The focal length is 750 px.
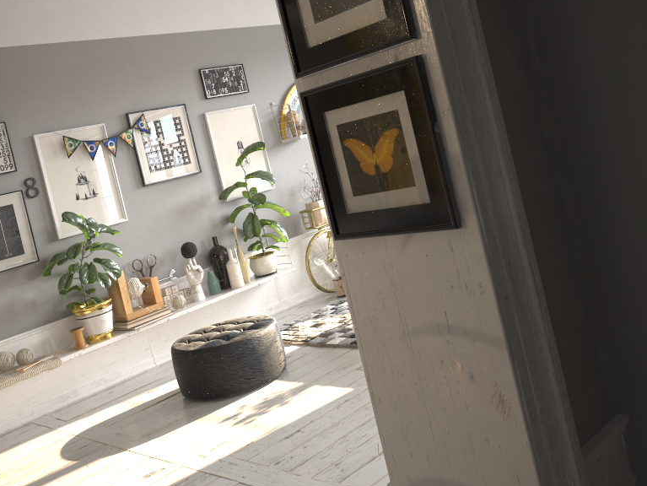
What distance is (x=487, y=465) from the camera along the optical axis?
65.3 inches

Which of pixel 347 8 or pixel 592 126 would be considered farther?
pixel 592 126

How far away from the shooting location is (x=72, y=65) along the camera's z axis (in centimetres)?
561

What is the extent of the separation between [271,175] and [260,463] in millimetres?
3262

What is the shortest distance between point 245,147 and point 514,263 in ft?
17.5

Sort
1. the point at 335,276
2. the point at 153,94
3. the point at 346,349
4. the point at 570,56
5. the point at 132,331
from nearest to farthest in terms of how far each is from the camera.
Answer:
the point at 570,56 < the point at 346,349 < the point at 132,331 < the point at 153,94 < the point at 335,276

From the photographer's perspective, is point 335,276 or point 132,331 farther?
point 335,276

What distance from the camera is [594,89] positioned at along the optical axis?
171 centimetres

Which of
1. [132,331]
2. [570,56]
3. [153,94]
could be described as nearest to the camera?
[570,56]

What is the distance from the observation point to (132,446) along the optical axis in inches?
169

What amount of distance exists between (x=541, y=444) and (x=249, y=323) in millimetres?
3592

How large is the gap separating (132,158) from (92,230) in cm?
85

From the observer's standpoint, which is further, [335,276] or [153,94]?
[335,276]

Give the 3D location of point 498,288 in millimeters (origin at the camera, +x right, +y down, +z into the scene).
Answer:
(350, 89, 1533)

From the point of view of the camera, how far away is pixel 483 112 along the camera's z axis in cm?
153

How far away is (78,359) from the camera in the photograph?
5550 millimetres

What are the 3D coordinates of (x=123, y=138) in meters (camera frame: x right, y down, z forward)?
(-1.59, -0.82, 5.84)

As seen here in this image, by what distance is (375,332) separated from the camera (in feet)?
5.88

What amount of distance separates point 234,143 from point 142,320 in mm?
1877

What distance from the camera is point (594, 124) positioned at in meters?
1.74

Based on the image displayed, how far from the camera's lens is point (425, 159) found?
154 cm

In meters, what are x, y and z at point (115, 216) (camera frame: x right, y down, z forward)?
(-1.62, -0.21, 5.78)

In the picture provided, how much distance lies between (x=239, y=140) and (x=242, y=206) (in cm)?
63
